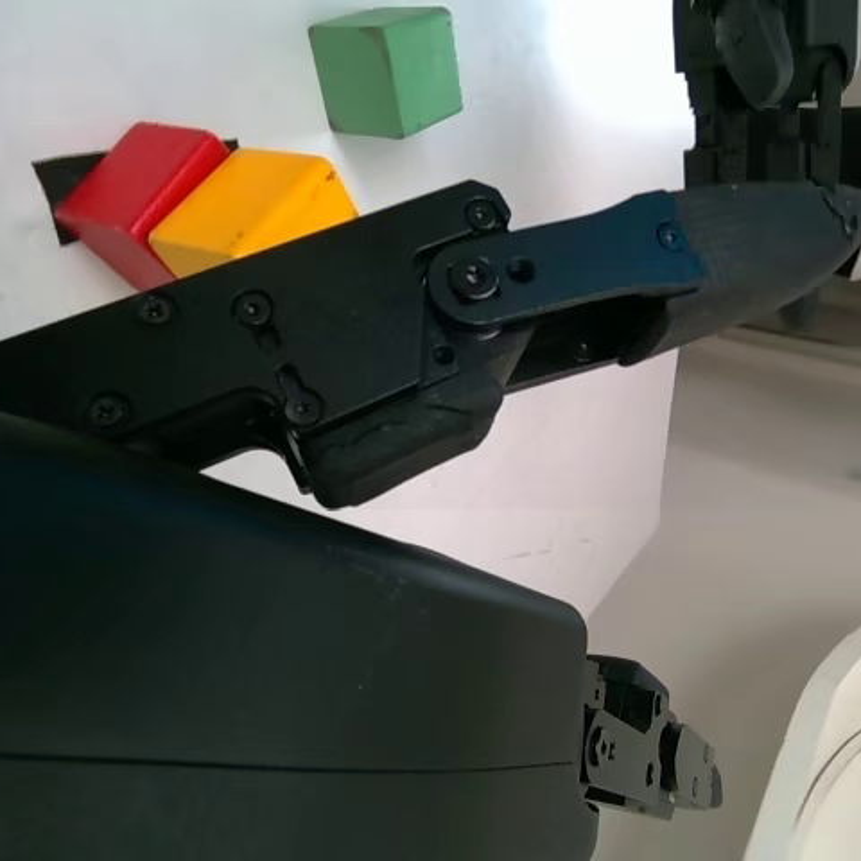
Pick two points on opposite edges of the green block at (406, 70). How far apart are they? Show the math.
True span: about 6.6 cm
Opposite edges: (319, 83), (456, 64)
Span in pixels = sqrt((456 - 319)^2 + (83 - 64)^2) = 138 px
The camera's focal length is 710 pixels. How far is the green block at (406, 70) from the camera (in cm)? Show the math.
Distance from the camera = focal length * true span / span in pixels = 710 * 6.6 / 138 = 34.0 cm
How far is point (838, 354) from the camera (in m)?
1.695
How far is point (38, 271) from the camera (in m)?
0.253
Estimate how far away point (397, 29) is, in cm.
30.6
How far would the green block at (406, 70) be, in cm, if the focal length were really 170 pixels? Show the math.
Distance from the camera = focal length * true span / span in pixels = 170 * 6.6 / 138 = 8.1 cm
